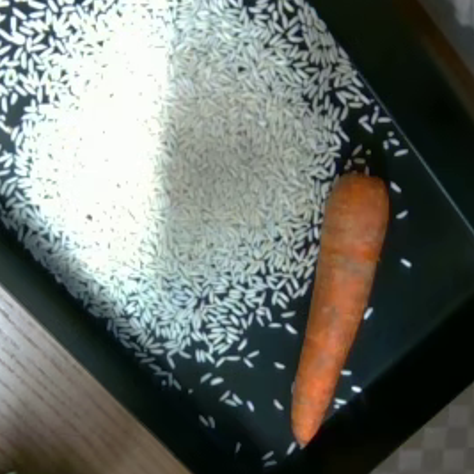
The width across the carrot works out to 2.2 centimeters.
Between the black tray and the carrot, the one that lies farther from the camera is the black tray.
